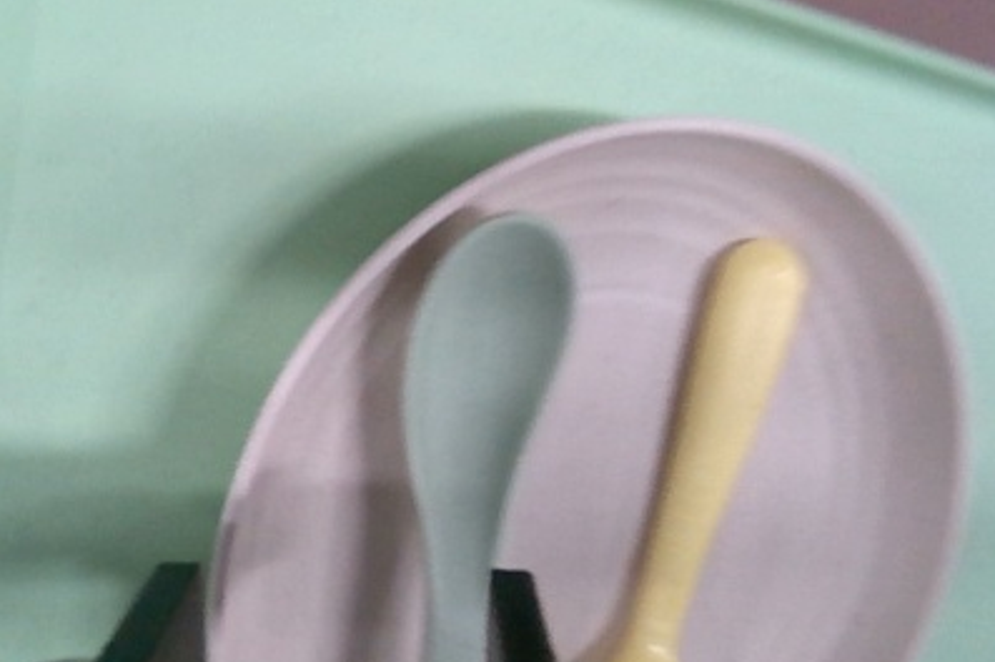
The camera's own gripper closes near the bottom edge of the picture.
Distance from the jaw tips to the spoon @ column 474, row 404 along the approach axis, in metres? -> 0.02 metres in the pointing direction.
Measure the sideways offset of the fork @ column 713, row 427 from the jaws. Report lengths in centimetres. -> Approximately 8 centimetres right.
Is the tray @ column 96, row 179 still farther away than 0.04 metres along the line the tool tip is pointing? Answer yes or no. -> no
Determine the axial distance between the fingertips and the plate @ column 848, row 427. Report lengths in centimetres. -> Roughly 8 centimetres.
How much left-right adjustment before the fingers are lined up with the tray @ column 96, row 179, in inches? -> My estimate is 2 inches left.
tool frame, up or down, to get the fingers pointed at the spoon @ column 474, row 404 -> In the gripper's frame, pointing straight at the spoon @ column 474, row 404 requires the gripper to move up.
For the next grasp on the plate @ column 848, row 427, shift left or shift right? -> Confirmed: right.
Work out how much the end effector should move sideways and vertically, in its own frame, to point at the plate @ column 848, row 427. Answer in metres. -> It's 0.12 metres right and 0.02 metres up in the gripper's frame.
